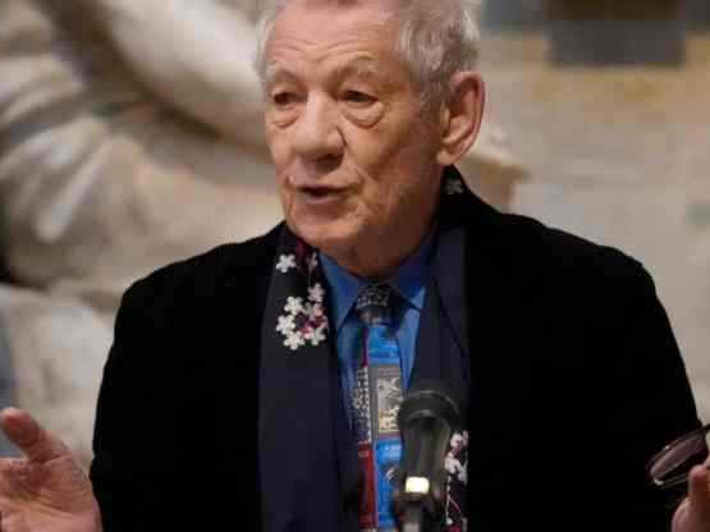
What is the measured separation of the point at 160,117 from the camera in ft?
28.0

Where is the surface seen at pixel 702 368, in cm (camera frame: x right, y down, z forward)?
(68, 20, 980)

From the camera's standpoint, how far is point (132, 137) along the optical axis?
8455mm

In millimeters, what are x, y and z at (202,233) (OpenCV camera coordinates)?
(-254, -54, 8360)

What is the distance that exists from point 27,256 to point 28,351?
1.45 ft

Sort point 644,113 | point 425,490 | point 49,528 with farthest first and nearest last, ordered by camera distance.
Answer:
1. point 644,113
2. point 49,528
3. point 425,490

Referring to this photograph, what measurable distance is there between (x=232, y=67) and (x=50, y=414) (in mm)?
687

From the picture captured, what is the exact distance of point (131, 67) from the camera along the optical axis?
8400 millimetres

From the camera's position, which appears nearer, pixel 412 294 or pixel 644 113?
pixel 412 294

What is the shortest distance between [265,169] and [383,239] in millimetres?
3504

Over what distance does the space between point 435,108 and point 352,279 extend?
20 centimetres

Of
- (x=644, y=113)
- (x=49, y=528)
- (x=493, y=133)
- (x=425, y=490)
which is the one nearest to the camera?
(x=425, y=490)

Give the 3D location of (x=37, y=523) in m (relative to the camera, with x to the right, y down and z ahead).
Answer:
(-0.30, 0.24, 4.70)

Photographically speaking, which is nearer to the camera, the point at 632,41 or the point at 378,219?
the point at 378,219

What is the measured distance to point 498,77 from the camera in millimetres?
9858

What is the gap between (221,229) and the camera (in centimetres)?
833

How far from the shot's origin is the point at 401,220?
16.2ft

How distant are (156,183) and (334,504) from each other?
3.64 metres

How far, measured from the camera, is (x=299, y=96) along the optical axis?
487cm

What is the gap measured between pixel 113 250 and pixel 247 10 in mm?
466

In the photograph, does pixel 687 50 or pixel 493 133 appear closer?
pixel 493 133

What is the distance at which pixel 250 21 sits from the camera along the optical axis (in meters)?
8.42

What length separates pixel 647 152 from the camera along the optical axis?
9.83 meters
